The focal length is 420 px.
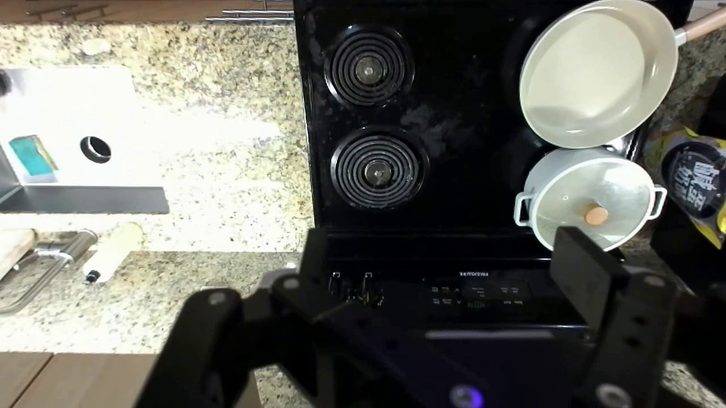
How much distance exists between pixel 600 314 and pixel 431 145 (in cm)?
84.3

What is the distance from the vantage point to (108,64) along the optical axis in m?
0.922

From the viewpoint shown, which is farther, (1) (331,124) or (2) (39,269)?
(2) (39,269)

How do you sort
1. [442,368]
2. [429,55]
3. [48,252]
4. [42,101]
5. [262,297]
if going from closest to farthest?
[442,368], [262,297], [429,55], [42,101], [48,252]

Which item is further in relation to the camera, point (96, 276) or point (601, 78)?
point (96, 276)

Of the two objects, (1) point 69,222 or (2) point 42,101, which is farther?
(1) point 69,222

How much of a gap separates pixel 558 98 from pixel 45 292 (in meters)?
1.288

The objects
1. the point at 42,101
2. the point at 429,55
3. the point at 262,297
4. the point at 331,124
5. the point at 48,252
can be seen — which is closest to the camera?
the point at 262,297

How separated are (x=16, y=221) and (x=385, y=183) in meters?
1.011

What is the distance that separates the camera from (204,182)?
1076 mm

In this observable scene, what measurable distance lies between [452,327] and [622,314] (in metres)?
0.794

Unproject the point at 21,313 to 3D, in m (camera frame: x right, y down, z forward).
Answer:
(-0.809, 0.254, 0.979)

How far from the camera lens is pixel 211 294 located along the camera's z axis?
105 mm

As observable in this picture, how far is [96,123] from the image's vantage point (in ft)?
3.376

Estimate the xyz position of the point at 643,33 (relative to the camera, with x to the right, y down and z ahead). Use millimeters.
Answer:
(526, -326, 789)

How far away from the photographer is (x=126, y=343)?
91.0cm

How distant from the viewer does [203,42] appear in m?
0.894

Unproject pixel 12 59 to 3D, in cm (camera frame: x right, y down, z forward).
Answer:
(-78.2, -32.3, 92.1)

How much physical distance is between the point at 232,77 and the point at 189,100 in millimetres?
120

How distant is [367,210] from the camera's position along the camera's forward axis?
1.043 meters

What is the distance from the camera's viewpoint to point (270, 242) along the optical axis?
116.9cm

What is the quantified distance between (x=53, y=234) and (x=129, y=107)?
18.20 inches

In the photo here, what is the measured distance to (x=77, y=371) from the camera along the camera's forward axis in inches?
20.19
